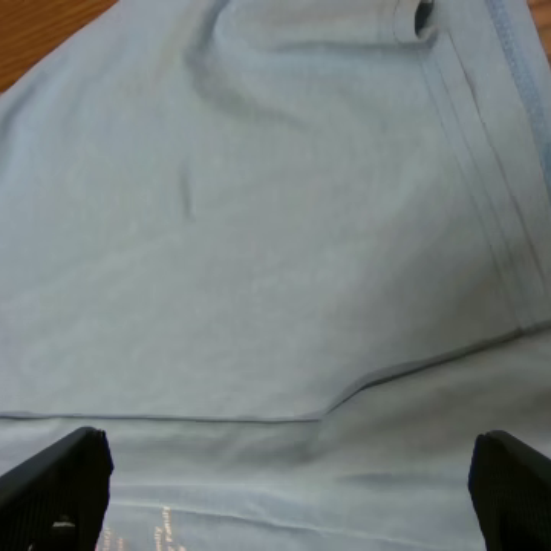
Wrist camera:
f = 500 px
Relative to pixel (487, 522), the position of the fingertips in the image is higher.
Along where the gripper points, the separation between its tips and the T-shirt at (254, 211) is 0.176 m.
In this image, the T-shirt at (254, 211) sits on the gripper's left.
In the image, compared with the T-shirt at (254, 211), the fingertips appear lower.
